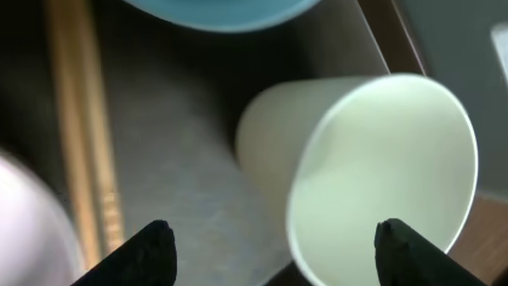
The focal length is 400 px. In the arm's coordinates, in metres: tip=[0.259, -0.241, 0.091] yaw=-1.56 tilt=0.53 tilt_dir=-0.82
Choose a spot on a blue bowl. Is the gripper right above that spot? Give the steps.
Blue bowl: at (240, 1)
Spot straight below the gripper: (186, 151)
Offset right in the picture ≈ 0.016 m
Offset up in the picture ≈ 0.066 m
Picture right, in the arm's axes = (cos(yaw), sin(yaw)) = (cos(-1.56), sin(-1.56)) = (0.011, -1.000)
Picture up, in the arm's axes = (-sin(yaw), cos(yaw)) = (1.000, 0.011)
Move = offset right · picture right + offset up · picture up = 0.016 · (0.011, -1.000) + 0.066 · (1.000, 0.011) = (0.066, -0.015) m
Target = tip + move = (0.259, -0.241) + (0.066, -0.015) = (0.325, -0.256) m
Distance to move = √(0.066² + (-0.015)²) = 0.068 m
Lined up (within 0.02 m)? 0.068 ≥ 0.02, so no
